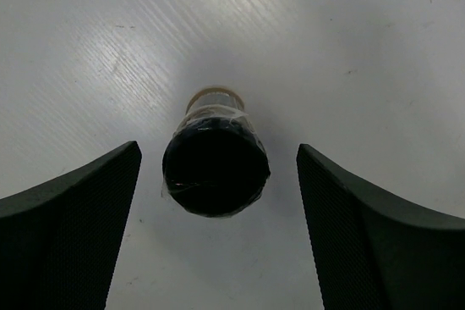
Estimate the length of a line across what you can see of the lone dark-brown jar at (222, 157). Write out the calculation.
True size: about 3.8 cm
Opposite edges: (174, 133), (266, 179)
Size in pixels = sqrt((266 - 174)^2 + (179 - 133)^2) = 103 px
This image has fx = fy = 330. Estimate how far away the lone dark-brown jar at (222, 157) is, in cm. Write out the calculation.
Depth = focal length * true size / size in pixels = 330 * 3.8 / 103 = 12.2 cm
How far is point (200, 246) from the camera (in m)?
0.242
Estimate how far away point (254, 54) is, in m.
0.215
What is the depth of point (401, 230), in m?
0.059
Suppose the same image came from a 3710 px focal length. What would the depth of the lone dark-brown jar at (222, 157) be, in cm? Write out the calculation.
Depth = focal length * true size / size in pixels = 3710 * 3.8 / 103 = 136.9 cm
